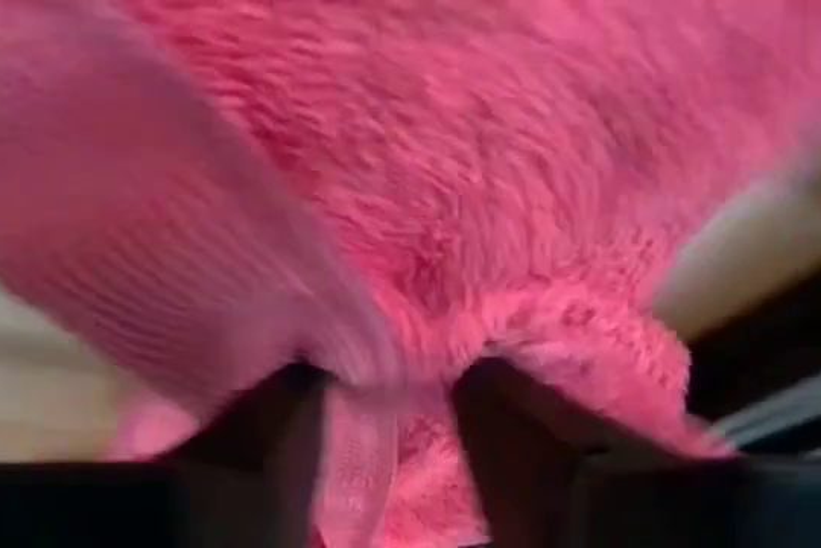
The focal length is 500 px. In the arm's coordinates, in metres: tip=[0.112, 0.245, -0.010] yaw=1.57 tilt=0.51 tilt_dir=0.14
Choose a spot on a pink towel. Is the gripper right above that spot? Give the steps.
Pink towel: at (373, 434)
Spot straight below the gripper: (389, 360)
Gap right in the picture ≈ -0.003 m
Gap up in the picture ≈ -0.017 m
Picture right, in the arm's axes = (cos(yaw), sin(yaw)) = (cos(1.57), sin(1.57)) = (0.001, 1.000)
Picture up, in the arm's axes = (-sin(yaw), cos(yaw)) = (-1.000, 0.001)
Move = gap right × picture right + gap up × picture up = -0.003 × (0.001, 1.000) + (-0.017) × (-1.000, 0.001) = (0.017, -0.003) m
Goal = tip + move = (0.112, 0.245) + (0.017, -0.003) = (0.129, 0.242) m
Distance to move = √(0.017² + (-0.003)²) = 0.017 m
Lined up (within 0.02 m)? 0.017 < 0.02, so yes
